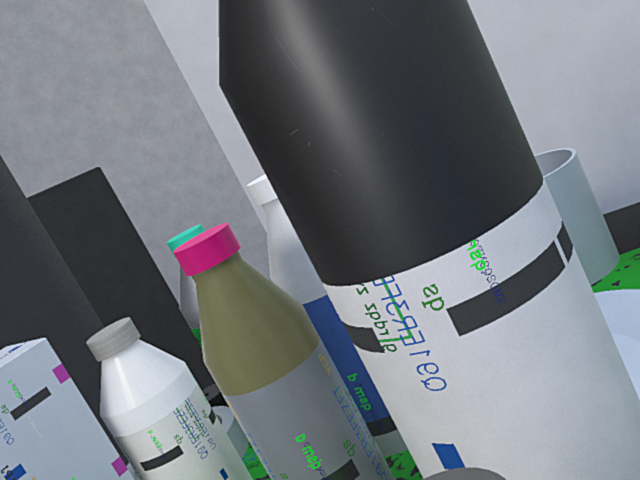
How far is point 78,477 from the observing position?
15.24 inches

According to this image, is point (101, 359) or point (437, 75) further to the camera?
point (101, 359)

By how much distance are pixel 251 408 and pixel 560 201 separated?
11.21 inches

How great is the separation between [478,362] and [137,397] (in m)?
0.255

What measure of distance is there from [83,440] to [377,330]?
0.803ft

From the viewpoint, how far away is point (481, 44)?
0.216 metres

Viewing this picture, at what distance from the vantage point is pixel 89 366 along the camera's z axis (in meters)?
0.835

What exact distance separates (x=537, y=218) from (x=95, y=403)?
726 mm

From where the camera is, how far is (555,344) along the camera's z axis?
0.217 m

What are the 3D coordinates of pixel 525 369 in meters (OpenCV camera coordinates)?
(0.065, 0.041, 0.215)

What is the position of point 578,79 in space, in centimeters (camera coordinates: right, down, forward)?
(27.4, -17.0, 71.9)

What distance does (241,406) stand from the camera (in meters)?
0.323

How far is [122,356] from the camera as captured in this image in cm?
41.6

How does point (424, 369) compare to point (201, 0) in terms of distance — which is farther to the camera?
point (201, 0)

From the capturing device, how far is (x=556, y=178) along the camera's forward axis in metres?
0.484

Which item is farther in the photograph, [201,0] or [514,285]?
[201,0]

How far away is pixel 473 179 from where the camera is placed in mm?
205

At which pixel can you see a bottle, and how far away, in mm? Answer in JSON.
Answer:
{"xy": [275, 369], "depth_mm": 314}
